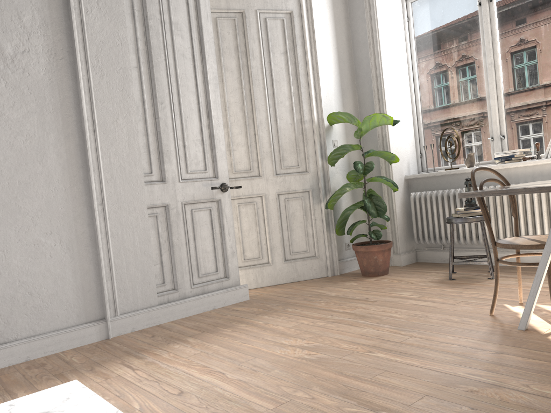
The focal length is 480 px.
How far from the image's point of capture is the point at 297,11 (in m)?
4.73

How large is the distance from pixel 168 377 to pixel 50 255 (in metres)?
1.29

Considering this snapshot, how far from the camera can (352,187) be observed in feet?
15.2

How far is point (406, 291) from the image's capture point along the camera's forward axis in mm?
3826

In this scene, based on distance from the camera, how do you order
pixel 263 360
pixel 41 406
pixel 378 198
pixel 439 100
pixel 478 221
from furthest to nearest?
pixel 439 100, pixel 378 198, pixel 478 221, pixel 263 360, pixel 41 406

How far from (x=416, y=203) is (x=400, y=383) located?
306 centimetres

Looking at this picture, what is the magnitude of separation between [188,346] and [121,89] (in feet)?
6.27

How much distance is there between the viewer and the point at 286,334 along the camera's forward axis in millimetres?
2984

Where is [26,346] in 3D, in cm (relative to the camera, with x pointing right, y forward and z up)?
(-157, 300, -85)

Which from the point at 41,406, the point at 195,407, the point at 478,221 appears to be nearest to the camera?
the point at 41,406

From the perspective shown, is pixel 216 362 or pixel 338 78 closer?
pixel 216 362

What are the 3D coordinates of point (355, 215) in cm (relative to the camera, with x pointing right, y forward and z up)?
(86, 512, -6)

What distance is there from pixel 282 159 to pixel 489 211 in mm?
2004

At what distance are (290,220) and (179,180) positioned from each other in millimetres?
1342

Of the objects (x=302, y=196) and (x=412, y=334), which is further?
(x=302, y=196)

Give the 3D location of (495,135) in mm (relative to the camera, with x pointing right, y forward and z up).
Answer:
(2114, 4578, 723)

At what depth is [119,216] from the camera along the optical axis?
3452mm

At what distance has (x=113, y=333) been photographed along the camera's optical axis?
3.36 m

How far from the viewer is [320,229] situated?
15.7 feet

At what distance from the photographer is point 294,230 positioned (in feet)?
15.5

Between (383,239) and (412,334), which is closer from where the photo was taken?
(412,334)

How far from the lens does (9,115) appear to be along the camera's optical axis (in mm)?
3025

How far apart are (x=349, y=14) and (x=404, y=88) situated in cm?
100
